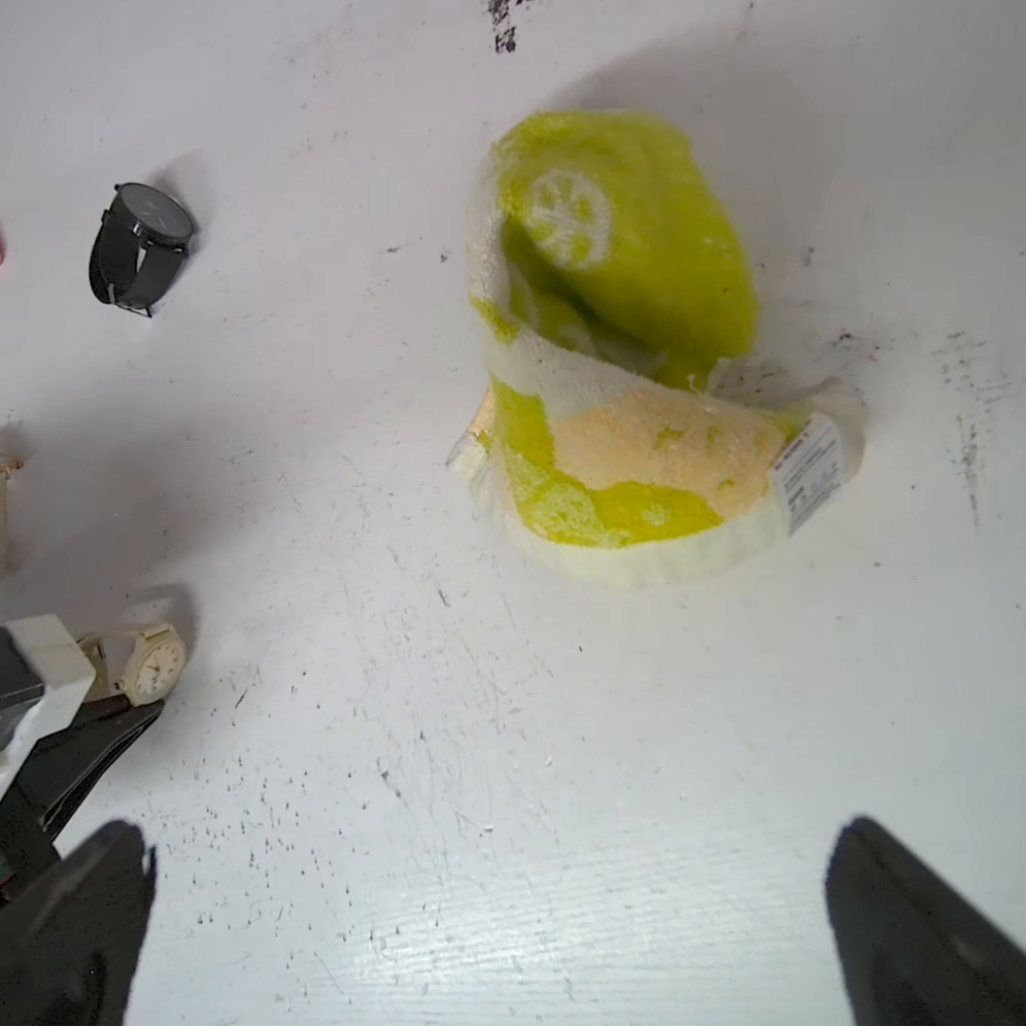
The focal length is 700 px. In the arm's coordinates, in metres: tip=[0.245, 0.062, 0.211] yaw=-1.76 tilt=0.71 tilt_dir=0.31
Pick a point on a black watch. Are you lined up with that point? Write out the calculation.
Black watch: pixel (147, 230)
Where the gripper would land if lowered straight down: (682, 671)
Offset right in the image ≈ -0.258 m
Offset up in the image ≈ 0.199 m
Image right, in the arm's axes = (cos(yaw), sin(yaw)) = (cos(-1.76), sin(-1.76)) = (-0.188, -0.982)
Image up, in the arm's axes = (-sin(yaw), cos(yaw)) = (0.982, -0.188)
Move = offset right * image right + offset up * image up = -0.258 * (-0.188, -0.982) + 0.199 * (0.982, -0.188) = (0.244, 0.216) m
Target = tip + move = (0.245, 0.062) + (0.244, 0.216) = (0.489, 0.278) m
Distance to move = sqrt(0.244^2 + 0.216^2) = 0.326 m
Lined up (within 0.02 m)? 0.326 >= 0.02, so no
